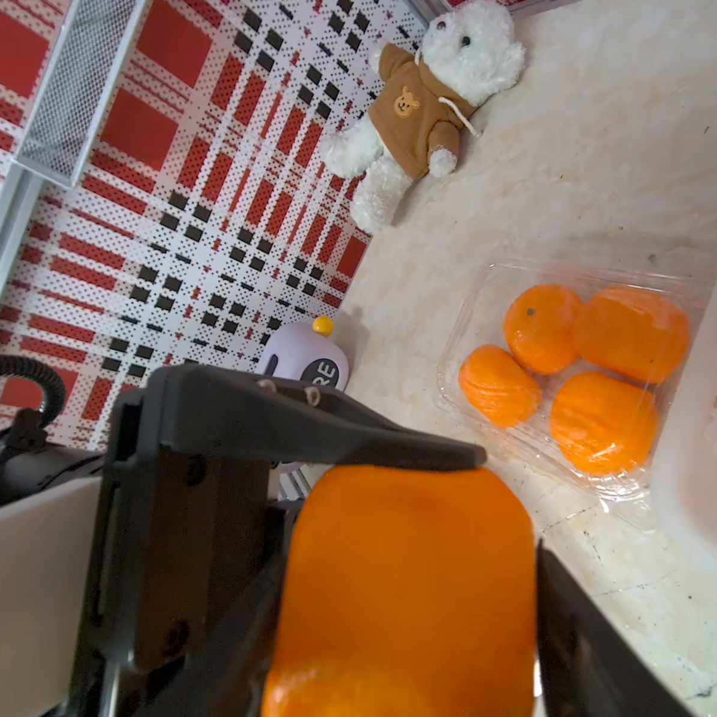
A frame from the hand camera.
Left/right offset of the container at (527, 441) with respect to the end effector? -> Just about 11.7 centimetres to the right.
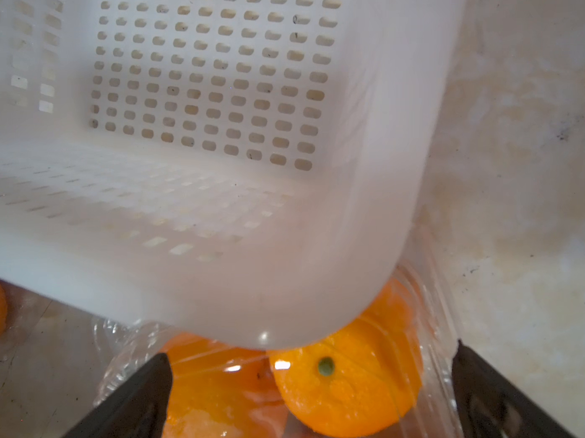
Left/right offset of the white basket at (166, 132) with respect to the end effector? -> Just about 9.9 centimetres to the left.
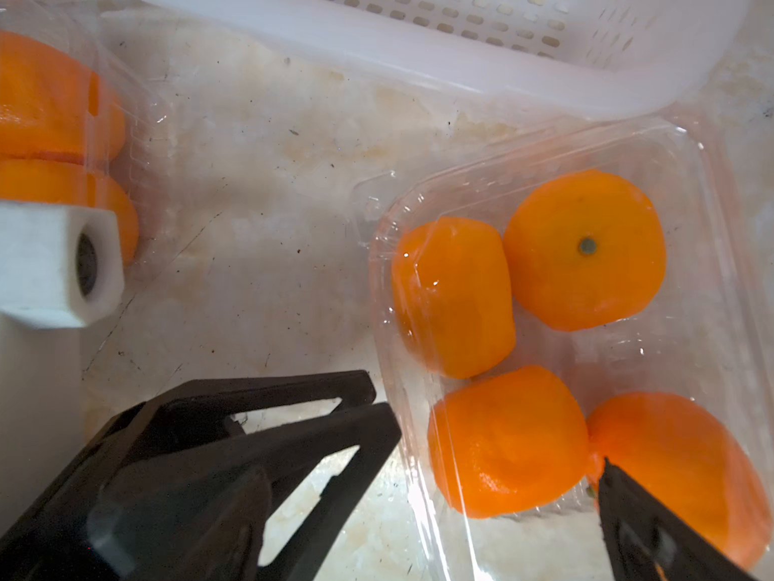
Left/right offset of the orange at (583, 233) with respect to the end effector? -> Just about 7.1 centimetres to the right.
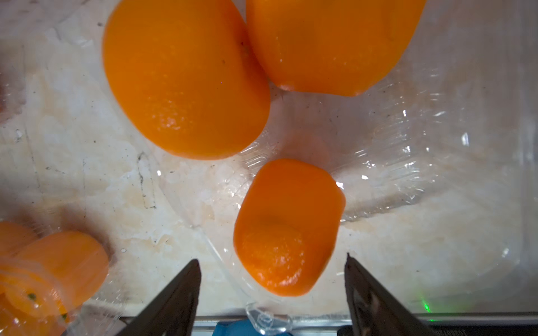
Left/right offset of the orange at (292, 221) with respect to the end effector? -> Just about 1.1 centimetres to the right.
